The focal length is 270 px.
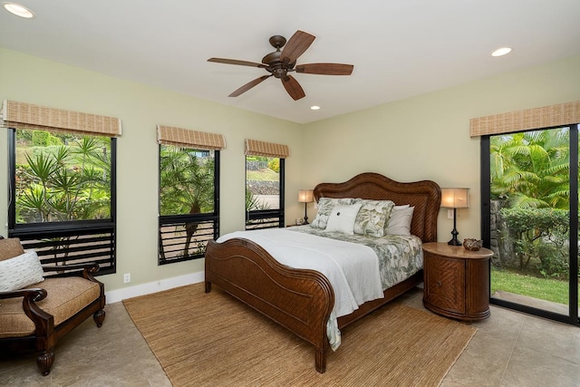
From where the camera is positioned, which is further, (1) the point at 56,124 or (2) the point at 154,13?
(1) the point at 56,124

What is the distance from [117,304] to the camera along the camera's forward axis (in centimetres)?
311

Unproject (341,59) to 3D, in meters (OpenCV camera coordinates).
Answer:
(0.51, -1.35, 2.70)

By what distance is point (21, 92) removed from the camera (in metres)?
2.68

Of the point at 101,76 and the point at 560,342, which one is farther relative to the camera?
the point at 101,76

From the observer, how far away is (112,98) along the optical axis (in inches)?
125

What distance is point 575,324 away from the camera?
261 cm

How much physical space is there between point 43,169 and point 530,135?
17.3 ft

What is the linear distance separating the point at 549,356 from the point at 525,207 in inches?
60.6

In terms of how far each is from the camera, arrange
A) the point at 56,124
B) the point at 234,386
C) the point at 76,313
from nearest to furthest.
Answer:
1. the point at 234,386
2. the point at 76,313
3. the point at 56,124

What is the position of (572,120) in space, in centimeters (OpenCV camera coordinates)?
(267, -69, 255)

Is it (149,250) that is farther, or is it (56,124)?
(149,250)

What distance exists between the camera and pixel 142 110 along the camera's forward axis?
3406 mm

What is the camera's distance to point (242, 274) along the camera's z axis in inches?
111

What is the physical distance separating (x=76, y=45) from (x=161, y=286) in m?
2.81

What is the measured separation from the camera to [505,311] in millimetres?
2932

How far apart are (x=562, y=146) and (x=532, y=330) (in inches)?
72.9

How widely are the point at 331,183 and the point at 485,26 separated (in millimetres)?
2967

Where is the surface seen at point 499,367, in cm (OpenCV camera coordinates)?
(157, 130, 201)

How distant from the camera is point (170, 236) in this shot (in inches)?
145

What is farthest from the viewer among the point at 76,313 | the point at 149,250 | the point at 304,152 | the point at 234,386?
the point at 304,152

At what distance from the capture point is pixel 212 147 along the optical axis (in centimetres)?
394

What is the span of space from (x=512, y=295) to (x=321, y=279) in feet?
8.60
